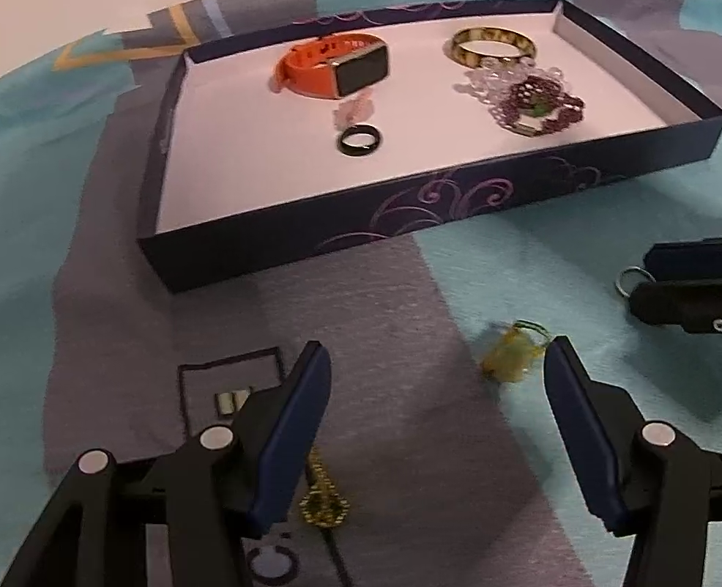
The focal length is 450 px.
distance the orange-strapped smartwatch near <337, 65> to point <640, 501> (centimetres) = 24
camera depth of the small gold filigree pendant near <322, 501> (centimetres) = 12
measured depth of the white floor near <275, 157> (centimetres) = 22
